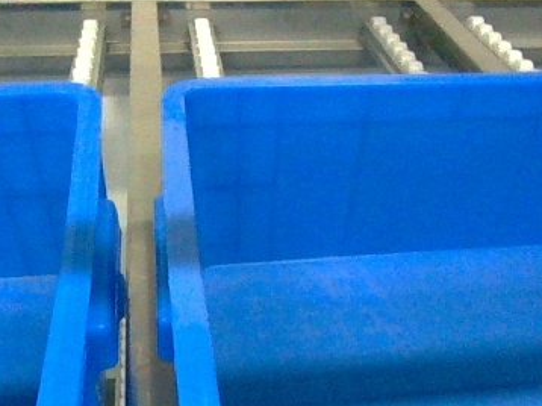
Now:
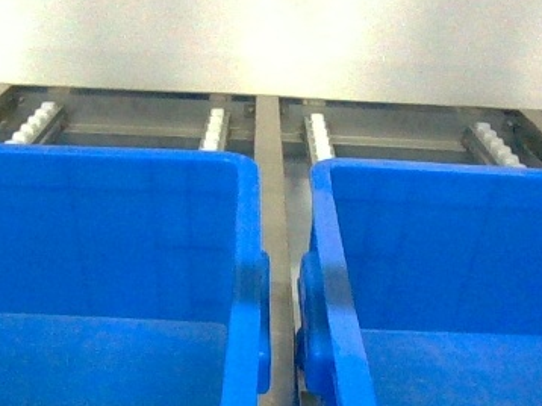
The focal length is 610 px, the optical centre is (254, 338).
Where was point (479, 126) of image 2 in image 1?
[374, 21]
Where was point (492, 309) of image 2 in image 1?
[382, 229]
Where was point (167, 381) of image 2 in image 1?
[38, 345]
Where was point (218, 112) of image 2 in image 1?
[91, 24]
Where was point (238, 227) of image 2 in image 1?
[73, 175]
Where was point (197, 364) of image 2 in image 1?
hidden
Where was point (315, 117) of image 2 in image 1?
[200, 22]
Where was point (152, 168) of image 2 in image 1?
out of view
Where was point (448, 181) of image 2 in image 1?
[318, 95]
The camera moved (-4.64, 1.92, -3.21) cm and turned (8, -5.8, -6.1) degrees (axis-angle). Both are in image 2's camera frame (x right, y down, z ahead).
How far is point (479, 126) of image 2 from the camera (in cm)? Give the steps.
Match in image 1: (374, 21)
Lens distortion: small
Corrected for the turn = (374, 21) rotated by (-8, 5.8, 6.1) degrees = (458, 132)
Shift in x = 458 - 479 = -21 px
Pixels from centre = 458 - 254 = 204 px
Depth = (focal length × move right - pixels from centre × move ahead) / shift = (610 × (-4.64) - 204 × (-3.21)) / (-21) = (-2830.4 - (-654.84)) / (-21) = -2175.56 / (-21) = 103.6 cm
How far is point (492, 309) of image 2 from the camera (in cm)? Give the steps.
Match in image 1: (382, 229)
Lens distortion: small
Corrected for the turn = (382, 229) rotated by (-8, 5.8, 6.1) degrees = (452, 331)
Shift in x = 452 - 492 = -40 px
Pixels from centre = 452 - 254 = 198 px
Depth = (focal length × move right - pixels from centre × move ahead) / shift = (610 × (-4.64) - 198 × (-3.21)) / (-40) = (-2830.4 - (-635.58)) / (-40) = -2194.82 / (-40) = 54.9 cm
